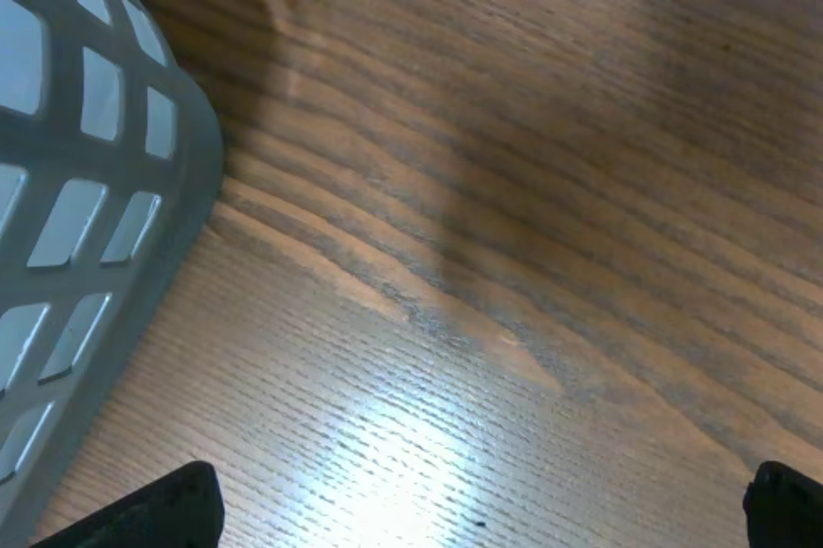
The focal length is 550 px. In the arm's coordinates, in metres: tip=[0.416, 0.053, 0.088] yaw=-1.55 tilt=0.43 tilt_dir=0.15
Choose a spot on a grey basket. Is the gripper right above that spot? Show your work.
Grey basket: pixel (81, 134)
Going straight down, the gripper lands at: (493, 389)
Error right in the image ≈ -0.089 m
Error up in the image ≈ 0.070 m
Image right, in the arm's axes = (cos(yaw), sin(yaw)) = (cos(-1.55), sin(-1.55)) = (0.021, -1.000)
Image up, in the arm's axes = (-sin(yaw), cos(yaw)) = (1.000, 0.021)
Move = error right × image right + error up × image up = -0.089 × (0.021, -1.000) + 0.070 × (1.000, 0.021) = (0.068, 0.090) m
New position = tip + move = (0.416, 0.053) + (0.068, 0.090) = (0.484, 0.143) m
Distance to move = √(0.068² + 0.090²) = 0.113 m
Lined up (within 0.02 m)? 0.113 ≥ 0.02, so no
